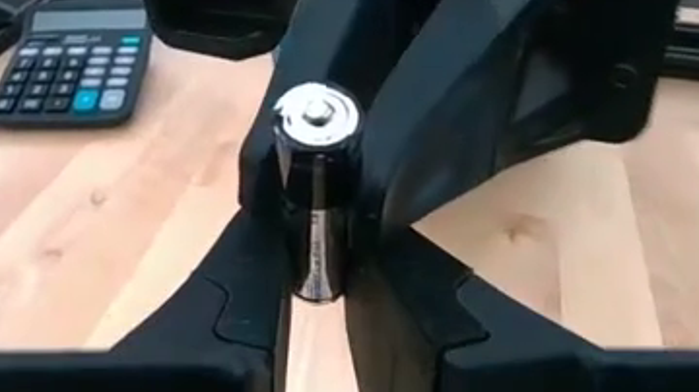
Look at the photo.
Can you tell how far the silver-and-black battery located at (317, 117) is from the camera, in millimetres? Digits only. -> 85
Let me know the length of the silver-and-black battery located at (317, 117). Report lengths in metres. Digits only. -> 0.032
